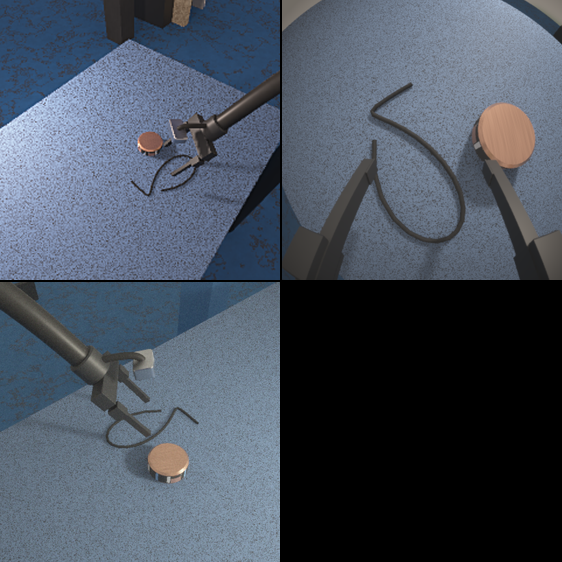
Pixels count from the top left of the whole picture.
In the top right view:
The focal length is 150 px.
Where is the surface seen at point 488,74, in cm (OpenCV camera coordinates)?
(10.9, -11.2, 21.0)

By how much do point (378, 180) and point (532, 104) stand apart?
271 mm

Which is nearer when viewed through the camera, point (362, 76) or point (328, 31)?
point (362, 76)

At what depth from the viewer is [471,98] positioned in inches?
7.88

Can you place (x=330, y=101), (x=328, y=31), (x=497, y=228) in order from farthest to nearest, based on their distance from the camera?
(x=328, y=31) > (x=330, y=101) > (x=497, y=228)

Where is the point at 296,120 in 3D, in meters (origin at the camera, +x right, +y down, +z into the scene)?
(-0.251, -0.041, 0.214)

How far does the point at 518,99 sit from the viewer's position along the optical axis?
197 mm

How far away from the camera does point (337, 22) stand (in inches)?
11.41

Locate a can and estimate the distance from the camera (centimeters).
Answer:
(504, 135), 14.9 centimeters

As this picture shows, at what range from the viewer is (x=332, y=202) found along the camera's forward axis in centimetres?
17.6

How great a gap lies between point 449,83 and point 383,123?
0.114 meters

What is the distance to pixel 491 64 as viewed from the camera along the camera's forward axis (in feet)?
0.708

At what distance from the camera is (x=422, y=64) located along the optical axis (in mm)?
220

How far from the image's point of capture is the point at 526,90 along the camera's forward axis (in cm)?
20.1

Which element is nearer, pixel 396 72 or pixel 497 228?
pixel 497 228

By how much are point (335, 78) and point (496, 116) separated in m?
0.278

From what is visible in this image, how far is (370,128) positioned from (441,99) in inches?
4.26

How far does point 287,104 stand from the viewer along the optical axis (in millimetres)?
227
